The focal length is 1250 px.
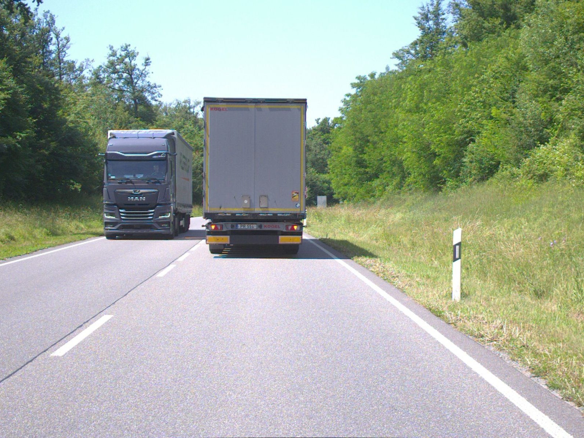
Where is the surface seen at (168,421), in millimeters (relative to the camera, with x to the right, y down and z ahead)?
(-845, 1372, 8541)

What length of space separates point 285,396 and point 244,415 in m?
0.85

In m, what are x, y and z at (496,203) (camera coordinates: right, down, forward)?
(7.48, -0.58, 45.84)

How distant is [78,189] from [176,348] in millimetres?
62663

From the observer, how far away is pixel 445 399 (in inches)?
375

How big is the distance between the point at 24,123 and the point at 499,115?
77.5ft

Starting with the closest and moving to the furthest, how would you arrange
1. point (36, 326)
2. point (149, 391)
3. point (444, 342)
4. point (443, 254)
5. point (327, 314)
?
point (149, 391), point (444, 342), point (36, 326), point (327, 314), point (443, 254)

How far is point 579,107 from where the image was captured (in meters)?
37.8

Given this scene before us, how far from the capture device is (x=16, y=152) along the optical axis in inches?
2487

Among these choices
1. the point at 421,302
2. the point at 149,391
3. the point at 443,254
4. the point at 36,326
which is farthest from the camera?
the point at 443,254

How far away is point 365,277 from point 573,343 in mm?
11261

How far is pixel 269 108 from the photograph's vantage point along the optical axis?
35001 mm

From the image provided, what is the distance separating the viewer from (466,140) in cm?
5823

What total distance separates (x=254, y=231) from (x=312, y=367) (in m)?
20.3

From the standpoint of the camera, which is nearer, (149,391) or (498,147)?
(149,391)

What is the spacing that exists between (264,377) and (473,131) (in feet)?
159

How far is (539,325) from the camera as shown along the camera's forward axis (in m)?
15.1

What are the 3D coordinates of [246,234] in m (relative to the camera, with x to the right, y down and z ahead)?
(-1.13, 0.37, 31.10)

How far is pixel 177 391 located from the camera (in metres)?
9.84

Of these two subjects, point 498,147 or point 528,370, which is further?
point 498,147

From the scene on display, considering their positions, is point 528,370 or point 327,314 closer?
point 528,370

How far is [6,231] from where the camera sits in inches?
1597

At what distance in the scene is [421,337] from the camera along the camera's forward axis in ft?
45.0
